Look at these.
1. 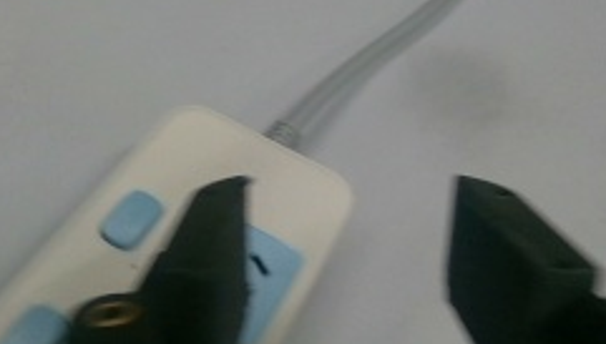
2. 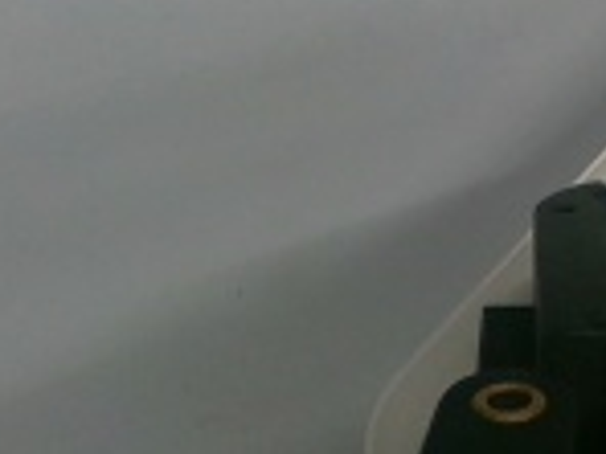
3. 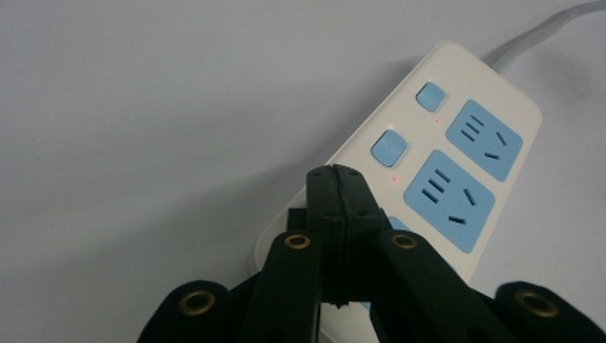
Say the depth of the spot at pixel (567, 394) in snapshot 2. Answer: I'd say 7.0 centimetres.
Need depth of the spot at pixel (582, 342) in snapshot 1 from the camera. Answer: 7.2 centimetres or so.
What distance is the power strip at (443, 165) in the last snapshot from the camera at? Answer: 13.5 centimetres or so.
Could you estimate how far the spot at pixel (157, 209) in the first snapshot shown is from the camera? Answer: Roughly 16.2 centimetres from the viewpoint.
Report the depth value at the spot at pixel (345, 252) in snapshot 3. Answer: I'd say 7.9 centimetres.
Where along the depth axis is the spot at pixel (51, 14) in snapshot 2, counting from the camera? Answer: I'd say 16.4 centimetres.
